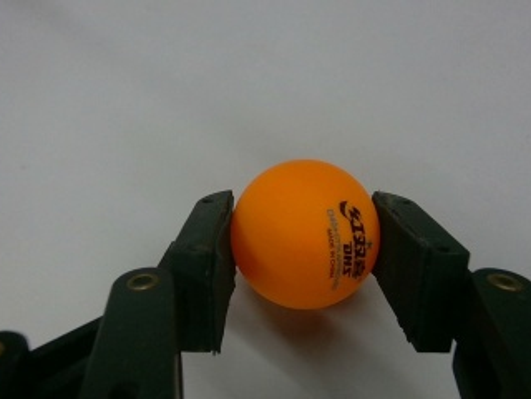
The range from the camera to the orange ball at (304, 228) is 7.0 cm.
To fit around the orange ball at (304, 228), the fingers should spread 3.2 cm.
